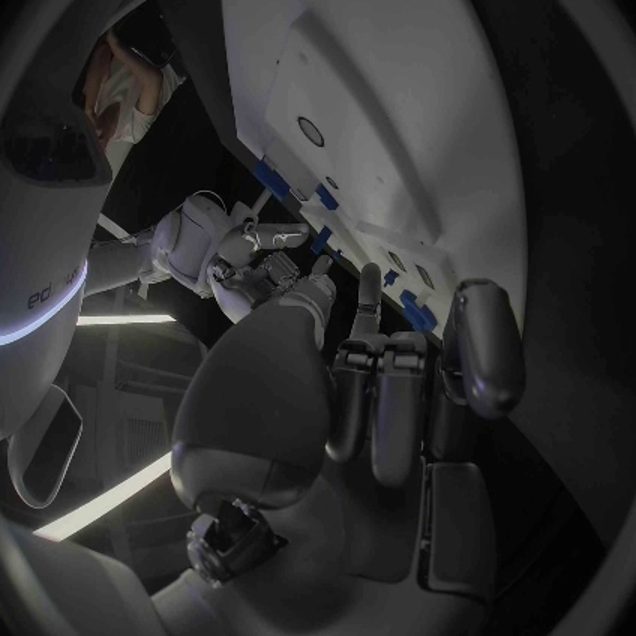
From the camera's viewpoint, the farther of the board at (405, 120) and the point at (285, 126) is the point at (285, 126).
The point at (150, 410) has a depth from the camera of 144.6 cm.
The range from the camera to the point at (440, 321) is 23.0 cm.
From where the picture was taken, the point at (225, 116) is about 24.0 cm away.
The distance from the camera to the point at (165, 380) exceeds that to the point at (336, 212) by 149.7 cm.
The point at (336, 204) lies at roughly 22.3 cm from the camera.
